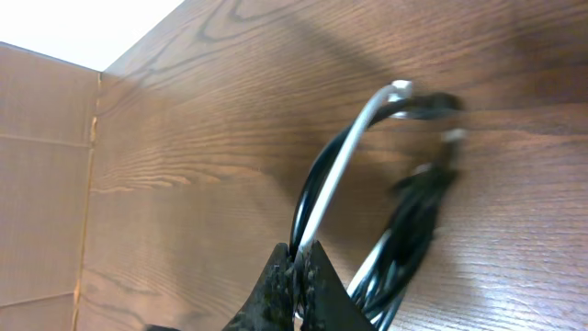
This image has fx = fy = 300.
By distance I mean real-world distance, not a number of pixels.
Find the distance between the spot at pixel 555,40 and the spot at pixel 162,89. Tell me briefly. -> 0.572 m
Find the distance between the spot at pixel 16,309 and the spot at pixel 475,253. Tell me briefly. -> 0.936 m
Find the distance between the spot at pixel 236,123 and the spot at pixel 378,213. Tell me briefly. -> 0.233 m
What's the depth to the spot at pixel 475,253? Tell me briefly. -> It's about 0.213 m away.
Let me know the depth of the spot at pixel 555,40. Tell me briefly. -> Depth: 0.197 m.
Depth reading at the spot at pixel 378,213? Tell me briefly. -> I'd say 0.264 m.
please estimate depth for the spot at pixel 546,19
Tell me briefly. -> Close to 0.202 m.
